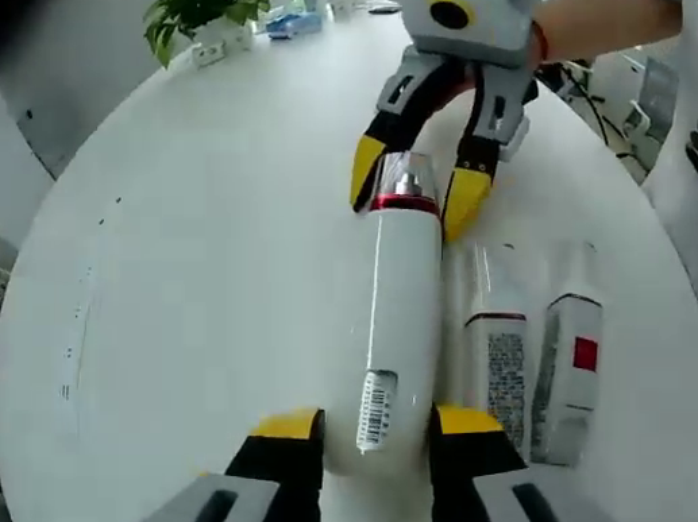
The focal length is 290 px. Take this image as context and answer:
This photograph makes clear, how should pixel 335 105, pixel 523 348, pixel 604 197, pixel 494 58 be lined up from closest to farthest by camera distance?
pixel 523 348 → pixel 494 58 → pixel 604 197 → pixel 335 105

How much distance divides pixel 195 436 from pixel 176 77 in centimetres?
86.4

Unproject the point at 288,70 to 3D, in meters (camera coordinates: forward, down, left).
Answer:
(0.375, -0.304, 0.102)

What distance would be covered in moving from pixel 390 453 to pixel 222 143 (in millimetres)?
314

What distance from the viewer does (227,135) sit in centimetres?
28.0

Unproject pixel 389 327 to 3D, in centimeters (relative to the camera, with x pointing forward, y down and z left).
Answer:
(10.0, 2.4, -1.5)

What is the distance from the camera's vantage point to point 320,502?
0.331 ft

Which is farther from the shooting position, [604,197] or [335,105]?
[335,105]

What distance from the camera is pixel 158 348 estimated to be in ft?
0.51

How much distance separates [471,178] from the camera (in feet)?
0.46

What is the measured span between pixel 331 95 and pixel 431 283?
28.1 centimetres

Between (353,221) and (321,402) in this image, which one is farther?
(353,221)

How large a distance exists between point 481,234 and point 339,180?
0.358ft

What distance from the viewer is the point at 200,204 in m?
0.22

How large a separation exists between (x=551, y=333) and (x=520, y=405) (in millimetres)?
46

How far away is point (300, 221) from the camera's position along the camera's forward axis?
0.628 feet

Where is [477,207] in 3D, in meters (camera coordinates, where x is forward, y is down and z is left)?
(0.142, -0.030, -0.069)

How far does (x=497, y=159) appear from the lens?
0.14 m

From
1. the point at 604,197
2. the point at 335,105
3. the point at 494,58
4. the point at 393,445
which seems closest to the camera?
the point at 393,445

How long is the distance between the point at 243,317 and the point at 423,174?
12.9 centimetres

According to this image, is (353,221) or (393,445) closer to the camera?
(393,445)

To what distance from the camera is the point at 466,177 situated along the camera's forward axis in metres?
0.14

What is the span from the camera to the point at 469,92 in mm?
272
